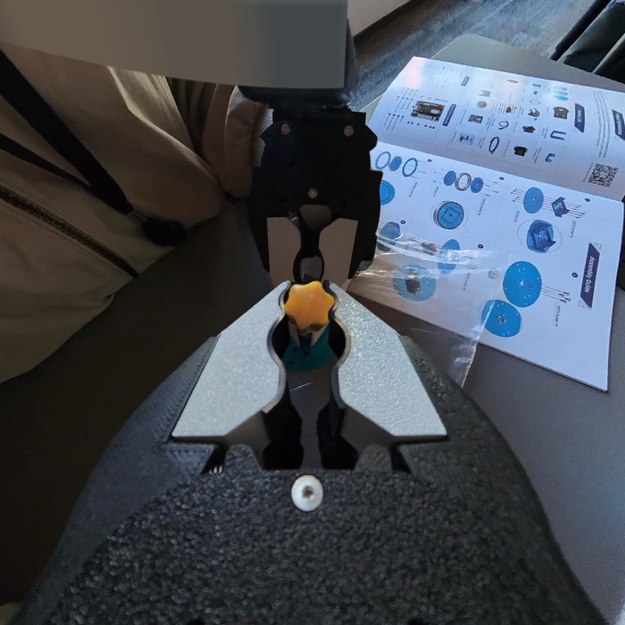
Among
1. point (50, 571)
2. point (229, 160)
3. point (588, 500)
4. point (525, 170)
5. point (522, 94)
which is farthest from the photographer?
point (522, 94)

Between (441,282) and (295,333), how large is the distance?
0.486 ft

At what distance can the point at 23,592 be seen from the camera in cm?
17.6

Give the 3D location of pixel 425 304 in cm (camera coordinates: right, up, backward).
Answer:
(10.5, 0.8, -24.4)

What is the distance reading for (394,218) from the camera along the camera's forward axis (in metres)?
0.284

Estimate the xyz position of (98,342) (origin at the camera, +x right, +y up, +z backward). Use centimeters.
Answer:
(-20.0, -2.8, -24.5)

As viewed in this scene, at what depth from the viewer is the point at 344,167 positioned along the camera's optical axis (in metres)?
0.169

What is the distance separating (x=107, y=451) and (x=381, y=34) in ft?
8.928

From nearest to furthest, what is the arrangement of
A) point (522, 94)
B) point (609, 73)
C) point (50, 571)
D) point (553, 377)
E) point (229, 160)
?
point (50, 571), point (553, 377), point (229, 160), point (522, 94), point (609, 73)

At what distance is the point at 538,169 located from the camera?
296mm

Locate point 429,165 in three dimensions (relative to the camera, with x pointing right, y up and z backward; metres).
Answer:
(0.139, 0.173, -0.310)

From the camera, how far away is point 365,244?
0.183 m

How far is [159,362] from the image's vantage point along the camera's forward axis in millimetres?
235

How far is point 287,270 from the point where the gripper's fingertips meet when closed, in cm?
5.0

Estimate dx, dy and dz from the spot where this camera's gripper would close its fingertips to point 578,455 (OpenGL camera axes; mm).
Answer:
(195, -119, -39)

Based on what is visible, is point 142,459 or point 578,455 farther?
point 578,455

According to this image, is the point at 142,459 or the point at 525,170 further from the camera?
the point at 525,170

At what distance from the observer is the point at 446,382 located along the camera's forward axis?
0.077 m

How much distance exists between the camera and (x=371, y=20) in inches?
70.35

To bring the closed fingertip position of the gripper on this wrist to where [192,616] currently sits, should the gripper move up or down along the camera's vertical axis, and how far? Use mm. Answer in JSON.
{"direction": "down", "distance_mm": 58}

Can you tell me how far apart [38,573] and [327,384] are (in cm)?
23.7

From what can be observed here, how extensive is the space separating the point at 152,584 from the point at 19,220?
26.5 cm

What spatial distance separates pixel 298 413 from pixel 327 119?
20.9 centimetres

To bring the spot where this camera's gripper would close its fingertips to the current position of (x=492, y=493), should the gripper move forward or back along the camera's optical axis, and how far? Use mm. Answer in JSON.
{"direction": "back", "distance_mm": 99}

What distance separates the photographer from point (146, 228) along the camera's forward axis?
258 millimetres

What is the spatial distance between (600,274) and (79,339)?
0.494 meters

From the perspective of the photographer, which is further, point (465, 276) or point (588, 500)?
point (465, 276)
